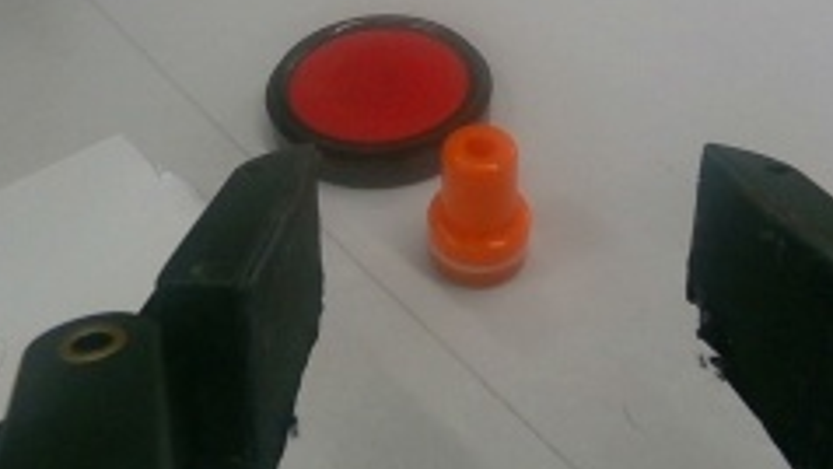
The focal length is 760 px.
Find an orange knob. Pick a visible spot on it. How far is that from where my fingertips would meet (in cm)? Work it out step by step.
Where the fingertips would meet: pixel (499, 204), depth ≈ 11.2 cm
Orange knob: pixel (481, 218), depth ≈ 18.2 cm
Forward = object depth − fingertip depth = 18.2 − 11.2 = 7.0 cm
Right of the fingertips ≈ 0.1 cm
Down from the fingertips ≈ 0.8 cm
Distance = √(forward² + right² + down²) = √(7.0² + 0.1² + 0.8²) = 7.0 cm
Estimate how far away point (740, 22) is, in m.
0.27
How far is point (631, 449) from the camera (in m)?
0.16
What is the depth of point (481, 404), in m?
0.17
